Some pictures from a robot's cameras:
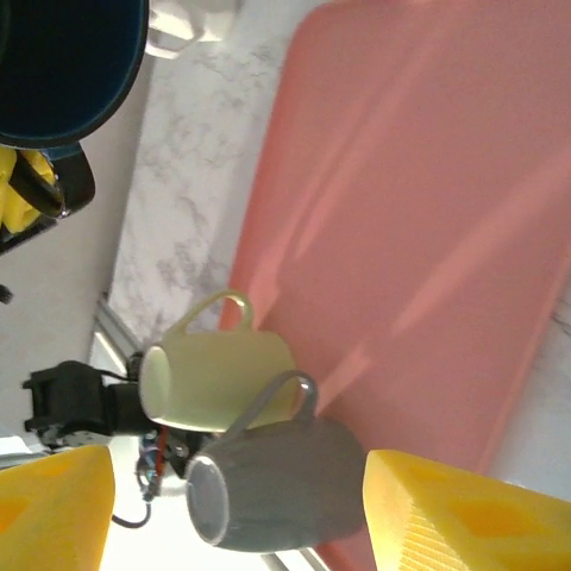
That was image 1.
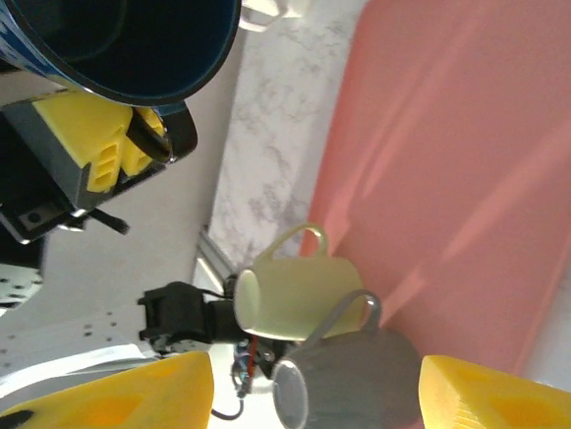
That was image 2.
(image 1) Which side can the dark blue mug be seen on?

Left.

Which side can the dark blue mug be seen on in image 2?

Left.

